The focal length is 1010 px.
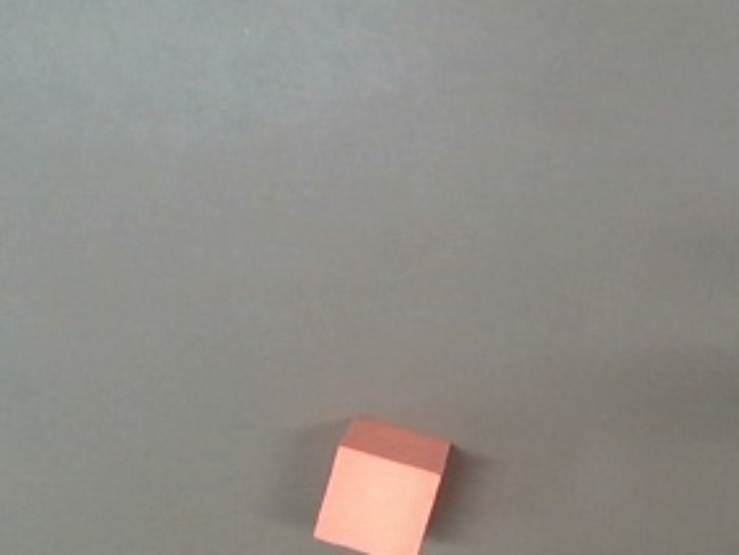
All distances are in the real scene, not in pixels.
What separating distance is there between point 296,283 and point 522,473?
186mm

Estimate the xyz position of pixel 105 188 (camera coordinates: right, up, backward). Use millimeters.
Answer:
(-163, 56, -646)

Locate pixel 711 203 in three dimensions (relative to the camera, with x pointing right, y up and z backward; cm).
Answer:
(20.6, 4.5, -58.7)

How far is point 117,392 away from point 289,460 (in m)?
0.12

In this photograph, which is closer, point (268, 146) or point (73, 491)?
point (268, 146)

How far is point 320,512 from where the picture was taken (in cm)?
65.9

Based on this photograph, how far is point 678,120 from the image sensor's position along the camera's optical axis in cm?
58.3

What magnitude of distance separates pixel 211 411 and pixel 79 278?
0.12 metres

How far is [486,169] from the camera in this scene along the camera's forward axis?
0.61m

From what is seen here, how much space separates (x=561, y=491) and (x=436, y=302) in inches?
5.70

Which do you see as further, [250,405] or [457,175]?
[250,405]

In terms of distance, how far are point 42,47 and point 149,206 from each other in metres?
0.12

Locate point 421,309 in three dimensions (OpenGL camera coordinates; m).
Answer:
(0.033, -0.020, -0.627)

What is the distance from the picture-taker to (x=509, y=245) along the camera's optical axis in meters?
0.61

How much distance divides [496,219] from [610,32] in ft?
0.43

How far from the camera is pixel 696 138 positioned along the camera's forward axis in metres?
0.58

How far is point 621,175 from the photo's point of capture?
1.948 ft

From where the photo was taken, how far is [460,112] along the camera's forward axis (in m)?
0.60

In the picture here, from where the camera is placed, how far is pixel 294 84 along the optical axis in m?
0.62

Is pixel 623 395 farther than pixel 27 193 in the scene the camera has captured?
No

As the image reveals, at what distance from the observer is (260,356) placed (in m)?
0.65
